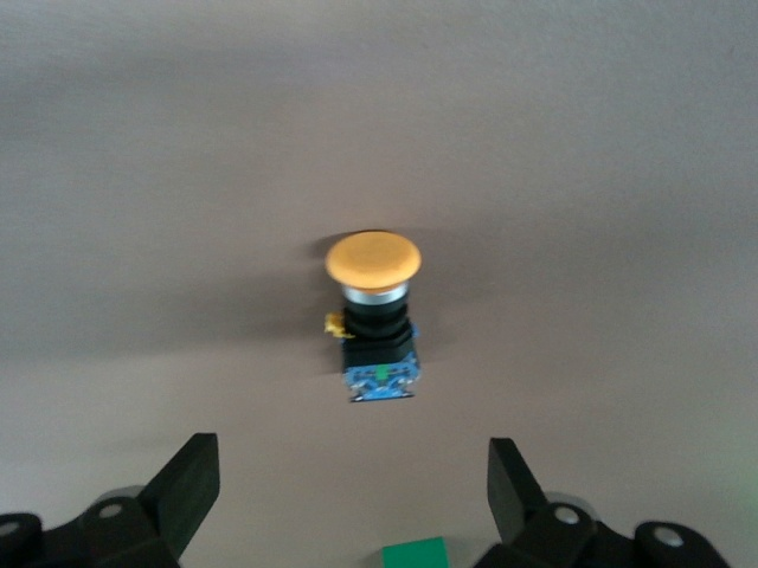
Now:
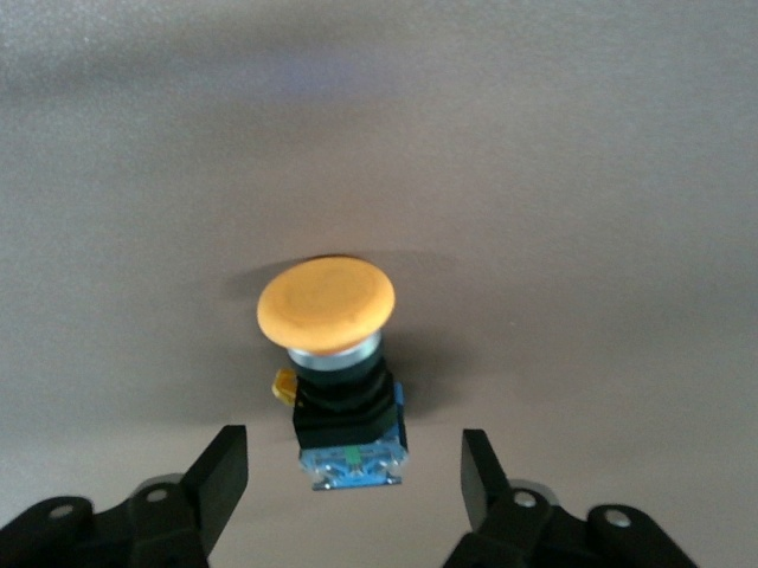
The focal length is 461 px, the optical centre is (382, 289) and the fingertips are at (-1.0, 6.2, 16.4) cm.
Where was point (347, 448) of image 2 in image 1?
[379, 367]
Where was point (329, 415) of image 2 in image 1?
[369, 341]
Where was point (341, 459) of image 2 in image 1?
[373, 376]
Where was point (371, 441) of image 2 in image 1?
[396, 362]
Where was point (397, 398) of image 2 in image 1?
[414, 333]
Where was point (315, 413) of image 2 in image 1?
[359, 339]
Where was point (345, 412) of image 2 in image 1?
[380, 338]
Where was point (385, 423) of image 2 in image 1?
[406, 348]
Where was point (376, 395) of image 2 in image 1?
[402, 327]
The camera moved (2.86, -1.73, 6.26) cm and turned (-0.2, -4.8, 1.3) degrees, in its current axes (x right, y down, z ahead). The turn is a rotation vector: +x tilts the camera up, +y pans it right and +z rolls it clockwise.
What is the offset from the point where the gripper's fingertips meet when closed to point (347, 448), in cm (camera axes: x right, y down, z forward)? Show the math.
In image 1: (379, 367)
Lens distortion: small
Without the rotation = (379, 367) rotated by (0.2, 4.8, -1.3) degrees = (419, 365)
Disparity in y = 365 − 448 = -83 px
Pixels from centre = 365 − 289 = 76 px
Depth = (focal length × move down − pixels from centre × move ahead) ÷ disparity = (461 × (-1.73) − 76 × 6.26) ÷ (-83) = (-797.53 − 475.76) ÷ (-83) = -1273.29 ÷ (-83) = 15.3 cm
Right of the camera = (x − centre x) × depth ÷ focal length = (347 − 382) × 15.3 ÷ 461 = -1.2 cm
Down from the camera = (y − centre y) × depth ÷ focal length = (448 − 289) × 15.3 ÷ 461 = 5.3 cm
From the fingertips = (right, down, depth) − fingertips = (-1.2, 5.3, 15.3) − (-1.0, 6.2, 16.4) = (-0.2, -0.9, -1.1) cm
Between the fingers? yes
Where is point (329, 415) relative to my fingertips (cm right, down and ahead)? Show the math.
In image 1: (369, 341)
Lens distortion: small
Without the rotation = (369, 341) rotated by (0.2, 4.8, -1.3) degrees = (409, 339)
Disparity in x = 409 − 329 = 80 px
Pixels from centre = 409 − 382 = 27 px
Depth = (focal length × move right − pixels from centre × move ahead) ÷ disparity = (461 × 2.86 − 27 × 6.26) ÷ 80 = (1318.46 − 169.02) ÷ 80 = 1149.44 ÷ 80 = 14.4 cm
Right of the camera = (x − centre x) × depth ÷ focal length = (329 − 382) × 14.4 ÷ 461 = -1.7 cm
Down from the camera = (y − centre y) × depth ÷ focal length = (415 − 289) × 14.4 ÷ 461 = 3.9 cm
From the fingertips = (right, down, depth) − fingertips = (-1.7, 3.9, 14.4) − (-1.0, 6.2, 16.4) = (-0.7, -2.3, -2.0) cm
Between the fingers? no
